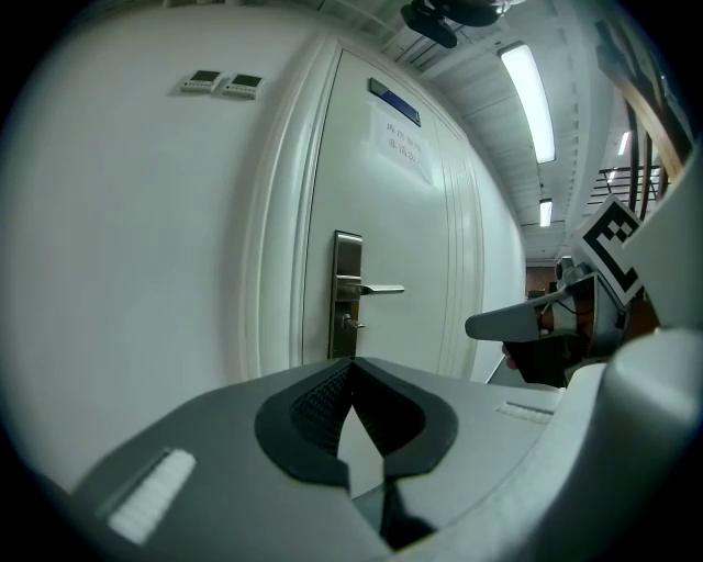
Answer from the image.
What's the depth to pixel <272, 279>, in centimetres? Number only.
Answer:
26.9
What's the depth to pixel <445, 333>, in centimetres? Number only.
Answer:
61.2
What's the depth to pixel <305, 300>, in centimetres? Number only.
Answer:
32.0
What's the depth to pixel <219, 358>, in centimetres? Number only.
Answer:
22.7
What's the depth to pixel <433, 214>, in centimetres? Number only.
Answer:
54.8
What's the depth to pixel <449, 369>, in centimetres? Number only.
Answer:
66.7
